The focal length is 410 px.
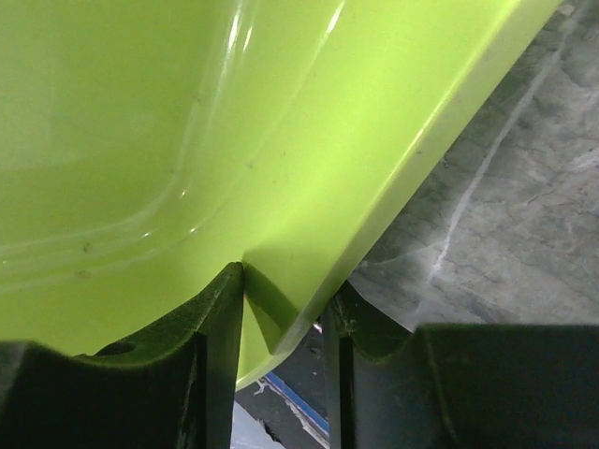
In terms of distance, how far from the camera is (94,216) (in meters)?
0.158

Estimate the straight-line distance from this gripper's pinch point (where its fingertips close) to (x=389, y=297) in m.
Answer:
0.038

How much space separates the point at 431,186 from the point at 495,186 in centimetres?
1.7

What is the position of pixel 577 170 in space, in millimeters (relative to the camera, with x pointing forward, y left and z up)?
(88, -61, 12)

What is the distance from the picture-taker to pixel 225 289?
11.5 cm

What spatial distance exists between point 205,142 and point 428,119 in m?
0.095

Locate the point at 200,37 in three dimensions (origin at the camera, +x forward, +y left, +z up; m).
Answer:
(0.128, 0.031, 0.059)

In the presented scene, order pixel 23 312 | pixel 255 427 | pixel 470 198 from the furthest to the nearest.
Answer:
pixel 255 427 → pixel 23 312 → pixel 470 198

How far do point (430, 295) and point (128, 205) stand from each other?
11.8cm

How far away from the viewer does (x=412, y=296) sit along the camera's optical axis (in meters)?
0.134

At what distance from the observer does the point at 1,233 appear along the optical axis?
0.147 metres

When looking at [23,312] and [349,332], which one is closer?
[349,332]

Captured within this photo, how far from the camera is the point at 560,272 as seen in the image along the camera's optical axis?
0.330 feet

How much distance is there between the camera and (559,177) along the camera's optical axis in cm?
9.1

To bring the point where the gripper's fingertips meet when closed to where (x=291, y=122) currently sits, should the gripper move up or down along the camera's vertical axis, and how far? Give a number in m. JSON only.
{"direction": "up", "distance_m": 0.049}

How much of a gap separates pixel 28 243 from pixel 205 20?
106mm

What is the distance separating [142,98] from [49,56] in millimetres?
28

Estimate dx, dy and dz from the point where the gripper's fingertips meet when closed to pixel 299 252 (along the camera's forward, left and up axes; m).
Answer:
(-0.032, -0.005, 0.010)

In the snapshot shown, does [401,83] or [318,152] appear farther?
[318,152]

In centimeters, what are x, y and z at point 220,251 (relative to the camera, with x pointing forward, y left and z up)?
(15.6, 3.0, -1.0)

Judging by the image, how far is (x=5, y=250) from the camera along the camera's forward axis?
151mm

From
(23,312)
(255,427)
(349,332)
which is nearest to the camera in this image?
(349,332)

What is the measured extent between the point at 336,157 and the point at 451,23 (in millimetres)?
41

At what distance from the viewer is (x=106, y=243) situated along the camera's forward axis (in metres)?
0.164

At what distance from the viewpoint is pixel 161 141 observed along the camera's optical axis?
14.9 cm

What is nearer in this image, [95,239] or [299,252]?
[299,252]

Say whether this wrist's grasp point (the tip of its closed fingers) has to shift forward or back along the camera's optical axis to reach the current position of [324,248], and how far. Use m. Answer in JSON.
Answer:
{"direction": "back", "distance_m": 0.043}
